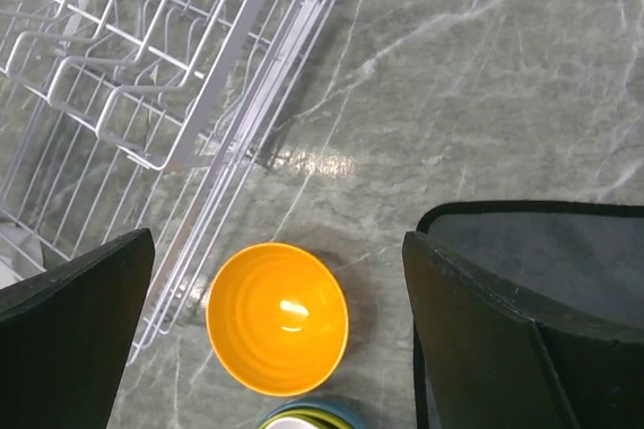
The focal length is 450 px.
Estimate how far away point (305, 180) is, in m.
0.42
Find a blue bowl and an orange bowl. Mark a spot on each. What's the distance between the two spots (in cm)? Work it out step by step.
Blue bowl: at (333, 408), depth ≈ 36.0 cm
Orange bowl: at (276, 306), depth ≈ 40.8 cm
Gap across the image ≈ 8.6 cm
Depth gap = 40.8 − 36.0 = 4.8 cm
Straight-line distance = √(gap across the image² + depth gap²) = √(8.6² + 4.8²) = 9.8 cm
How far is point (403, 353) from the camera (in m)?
0.38
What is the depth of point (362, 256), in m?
0.40
